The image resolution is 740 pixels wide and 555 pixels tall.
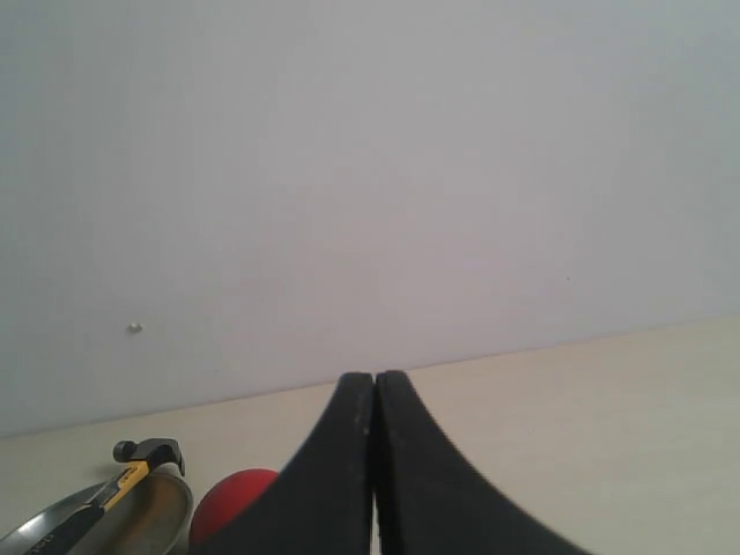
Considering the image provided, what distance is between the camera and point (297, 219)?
2.123 feet

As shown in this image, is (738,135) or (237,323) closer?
(738,135)

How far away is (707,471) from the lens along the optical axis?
42.3cm

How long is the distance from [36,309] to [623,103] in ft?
2.36

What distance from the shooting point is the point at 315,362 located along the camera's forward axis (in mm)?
709

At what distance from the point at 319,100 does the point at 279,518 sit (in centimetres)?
56.8

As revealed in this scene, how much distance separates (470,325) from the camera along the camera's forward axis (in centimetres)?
66.9

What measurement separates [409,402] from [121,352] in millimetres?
713

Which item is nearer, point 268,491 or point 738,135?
point 268,491

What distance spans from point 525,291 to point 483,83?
23.4 cm

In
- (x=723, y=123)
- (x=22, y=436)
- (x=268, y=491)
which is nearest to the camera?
(x=268, y=491)

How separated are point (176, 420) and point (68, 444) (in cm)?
14.2

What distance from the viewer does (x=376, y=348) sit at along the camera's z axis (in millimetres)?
693

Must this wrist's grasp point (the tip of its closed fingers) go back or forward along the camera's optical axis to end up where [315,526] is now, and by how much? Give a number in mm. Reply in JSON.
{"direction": "back", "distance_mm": 54}

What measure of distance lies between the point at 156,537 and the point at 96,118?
43.2cm

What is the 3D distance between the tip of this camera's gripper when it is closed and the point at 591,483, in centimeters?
38.6

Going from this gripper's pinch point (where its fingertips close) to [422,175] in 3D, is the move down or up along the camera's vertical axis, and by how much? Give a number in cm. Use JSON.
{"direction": "up", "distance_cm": 12.1}

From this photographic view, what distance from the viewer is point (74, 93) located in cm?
62.5

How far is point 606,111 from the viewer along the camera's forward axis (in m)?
0.57

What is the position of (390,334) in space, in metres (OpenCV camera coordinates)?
(0.027, 0.095, 0.685)

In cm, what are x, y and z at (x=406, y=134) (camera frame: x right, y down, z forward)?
(4.1, -12.8, 60.2)

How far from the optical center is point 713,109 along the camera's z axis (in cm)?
56.4

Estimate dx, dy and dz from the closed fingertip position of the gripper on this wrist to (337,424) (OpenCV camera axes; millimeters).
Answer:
(-7, -6, -27)

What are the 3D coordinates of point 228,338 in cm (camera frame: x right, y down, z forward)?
(-17.3, 10.2, 70.9)

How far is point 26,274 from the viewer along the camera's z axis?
70.7 centimetres

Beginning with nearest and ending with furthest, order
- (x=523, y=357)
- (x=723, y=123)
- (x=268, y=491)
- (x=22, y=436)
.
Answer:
(x=268, y=491)
(x=723, y=123)
(x=523, y=357)
(x=22, y=436)

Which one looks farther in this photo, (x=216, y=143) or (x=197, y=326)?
(x=197, y=326)
